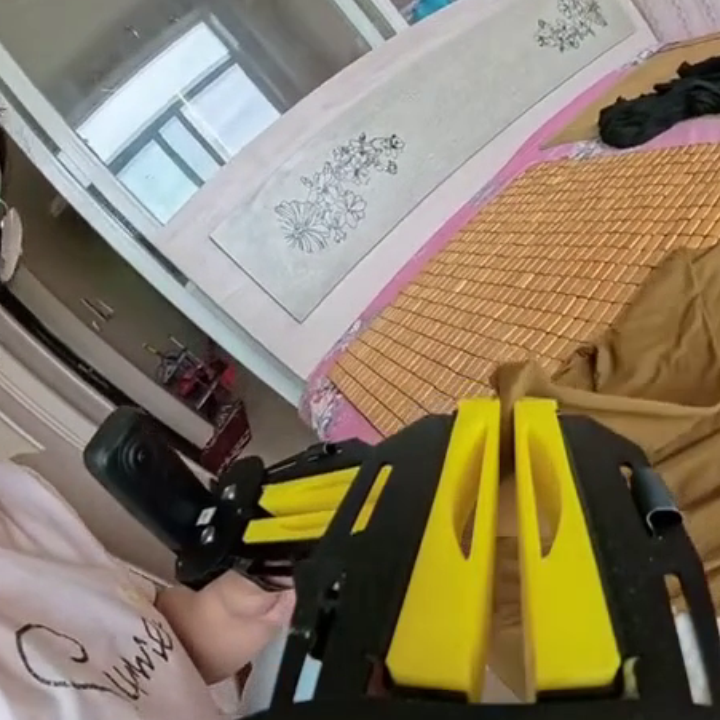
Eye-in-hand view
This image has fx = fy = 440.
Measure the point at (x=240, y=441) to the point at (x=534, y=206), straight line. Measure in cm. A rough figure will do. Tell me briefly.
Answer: That's roughly 289 cm.
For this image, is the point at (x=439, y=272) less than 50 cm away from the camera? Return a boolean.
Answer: false
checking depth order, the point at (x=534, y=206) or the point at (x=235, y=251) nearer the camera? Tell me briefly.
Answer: The point at (x=534, y=206), I think.
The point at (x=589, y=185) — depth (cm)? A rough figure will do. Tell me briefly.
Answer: It's roughly 85 cm from the lens.
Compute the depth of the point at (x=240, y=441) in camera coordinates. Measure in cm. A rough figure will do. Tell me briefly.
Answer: 336 cm or so.
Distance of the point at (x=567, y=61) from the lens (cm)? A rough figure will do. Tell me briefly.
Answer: Its depth is about 125 cm.
